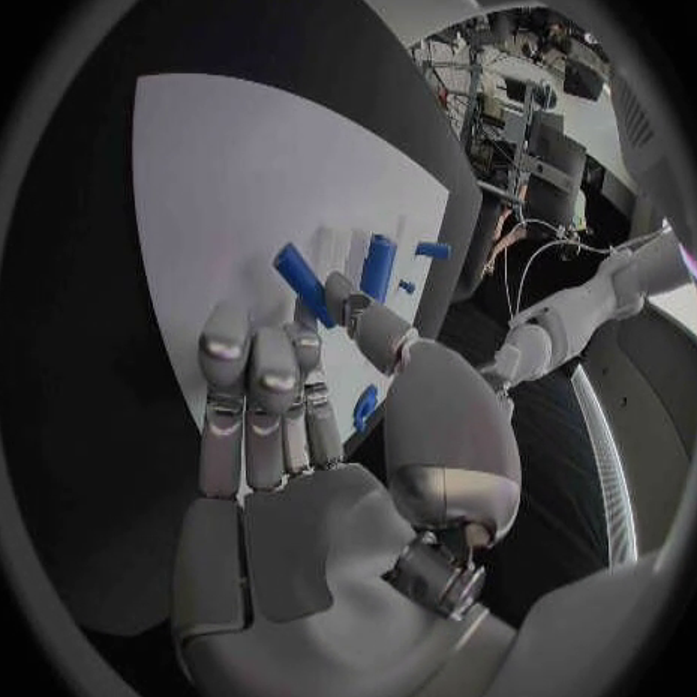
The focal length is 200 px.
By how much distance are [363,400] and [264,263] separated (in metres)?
0.260

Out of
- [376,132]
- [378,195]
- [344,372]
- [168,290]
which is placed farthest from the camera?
[344,372]

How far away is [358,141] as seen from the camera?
12.2cm

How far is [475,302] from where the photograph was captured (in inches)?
112.18

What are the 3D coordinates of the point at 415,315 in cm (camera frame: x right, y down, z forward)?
(14.3, -5.6, 41.2)

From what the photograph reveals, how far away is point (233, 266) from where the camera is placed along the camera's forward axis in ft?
0.330

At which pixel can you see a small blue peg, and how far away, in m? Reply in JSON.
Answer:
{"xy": [302, 281], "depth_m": 0.114}

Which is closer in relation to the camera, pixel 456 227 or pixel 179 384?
pixel 179 384

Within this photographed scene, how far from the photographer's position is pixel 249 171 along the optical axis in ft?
0.273

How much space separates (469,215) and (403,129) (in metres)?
0.438

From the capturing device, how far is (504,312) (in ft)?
8.639

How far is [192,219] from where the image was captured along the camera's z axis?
0.238 feet

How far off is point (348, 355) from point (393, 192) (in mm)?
156

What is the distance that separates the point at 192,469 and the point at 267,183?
0.615 ft

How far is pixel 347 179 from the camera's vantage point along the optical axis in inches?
5.18

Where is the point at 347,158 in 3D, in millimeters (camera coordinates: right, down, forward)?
(-1, -111, 122)

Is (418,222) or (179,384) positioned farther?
(418,222)

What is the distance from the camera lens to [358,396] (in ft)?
1.098
